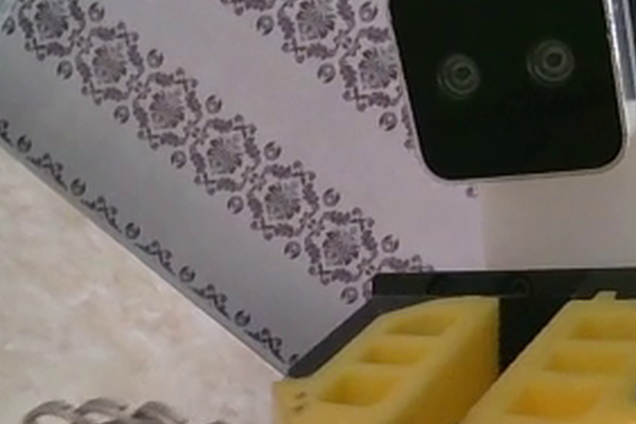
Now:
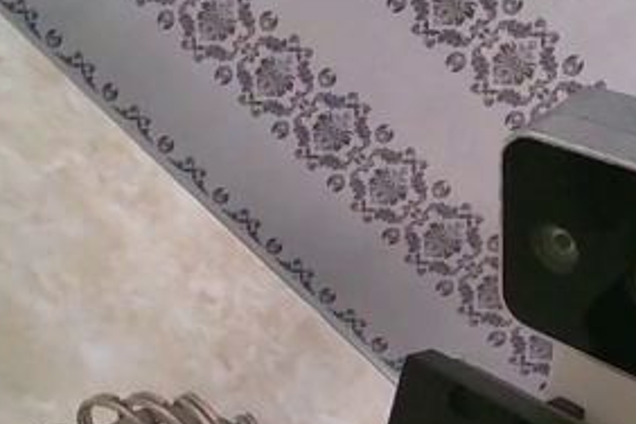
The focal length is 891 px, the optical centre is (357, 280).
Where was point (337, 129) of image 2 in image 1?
[345, 244]
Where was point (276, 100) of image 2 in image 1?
[286, 223]
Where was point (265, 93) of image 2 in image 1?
[275, 217]
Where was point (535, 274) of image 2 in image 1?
moved
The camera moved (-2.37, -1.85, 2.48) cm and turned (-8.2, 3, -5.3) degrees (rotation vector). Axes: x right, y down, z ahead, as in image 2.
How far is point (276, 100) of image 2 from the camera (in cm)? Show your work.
Same point in image 1: (286, 223)
Lens distortion: small
With the camera's turn undone = (286, 223) rotated by (8.2, -3, 5.3) degrees = (249, 84)
Parallax in x = 249 - 276 = -27 px
Pixels from centre = 249 - 357 = -108 px
Depth = (focal length × move right - pixels from centre × move ahead) / parallax = (891 × (-2.37) - (-108) × 2.48) / (-27) = (-2111.67 - (-267.84)) / (-27) = -1843.83 / (-27) = 68.3 cm
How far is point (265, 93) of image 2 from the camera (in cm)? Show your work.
Same point in image 1: (275, 217)
Lens distortion: small
With the camera's turn undone = (275, 217) rotated by (8.2, -3, 5.3) degrees = (238, 76)
Parallax in x = 238 - 265 = -27 px
Pixels from centre = 238 - 357 = -119 px
Depth = (focal length × move right - pixels from centre × move ahead) / parallax = (891 × (-2.37) - (-119) × 2.48) / (-27) = (-2111.67 - (-295.12)) / (-27) = -1816.55 / (-27) = 67.3 cm
